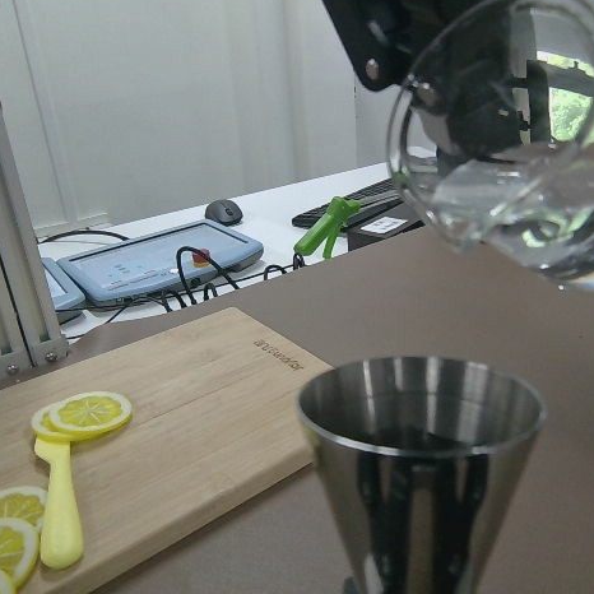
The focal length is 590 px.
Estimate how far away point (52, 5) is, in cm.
216.7
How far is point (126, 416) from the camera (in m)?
0.45
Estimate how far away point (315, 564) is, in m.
0.35
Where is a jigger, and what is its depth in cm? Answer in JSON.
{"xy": [422, 440], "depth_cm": 13.6}
